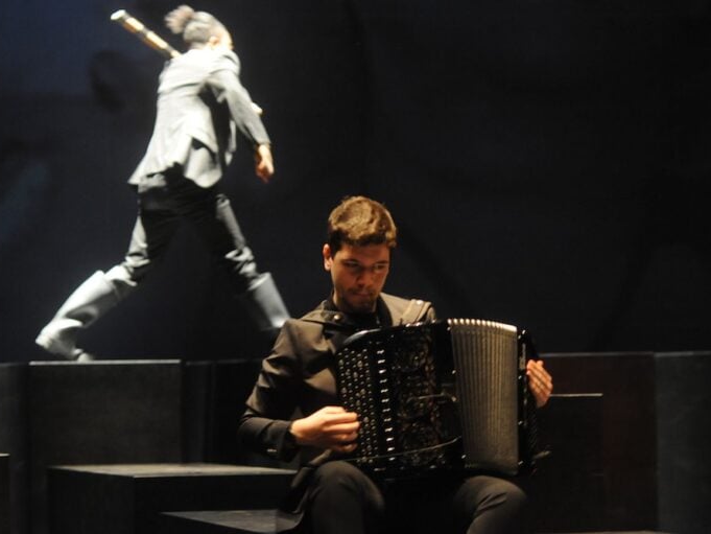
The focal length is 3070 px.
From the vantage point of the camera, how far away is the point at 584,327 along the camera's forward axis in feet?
45.6

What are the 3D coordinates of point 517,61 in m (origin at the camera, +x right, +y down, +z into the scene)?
(0.74, -0.94, 14.05)

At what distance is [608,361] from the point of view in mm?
11278

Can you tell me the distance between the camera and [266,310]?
12.7 m

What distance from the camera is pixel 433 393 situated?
7.16m

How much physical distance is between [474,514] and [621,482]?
399 cm

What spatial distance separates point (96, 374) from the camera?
11.6 meters

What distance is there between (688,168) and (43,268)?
333 centimetres

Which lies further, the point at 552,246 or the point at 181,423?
the point at 552,246

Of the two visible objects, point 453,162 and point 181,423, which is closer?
point 181,423

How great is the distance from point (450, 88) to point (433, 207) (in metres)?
0.54

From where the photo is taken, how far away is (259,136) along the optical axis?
40.9ft

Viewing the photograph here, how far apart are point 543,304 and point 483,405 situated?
661 cm

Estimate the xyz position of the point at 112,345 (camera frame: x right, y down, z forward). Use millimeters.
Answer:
(-991, 319, 12533)

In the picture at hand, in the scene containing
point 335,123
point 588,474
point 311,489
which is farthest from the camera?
point 335,123

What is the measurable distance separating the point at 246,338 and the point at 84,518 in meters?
2.57

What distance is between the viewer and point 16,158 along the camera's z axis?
12341 mm

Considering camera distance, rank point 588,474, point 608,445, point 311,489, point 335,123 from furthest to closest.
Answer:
point 335,123 > point 608,445 > point 588,474 > point 311,489

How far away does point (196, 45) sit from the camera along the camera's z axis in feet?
41.3

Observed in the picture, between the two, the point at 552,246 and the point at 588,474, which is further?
the point at 552,246

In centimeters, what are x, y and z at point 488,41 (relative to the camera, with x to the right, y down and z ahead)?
(60, -102, 1394)

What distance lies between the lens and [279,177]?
13.3m

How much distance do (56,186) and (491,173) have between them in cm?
234
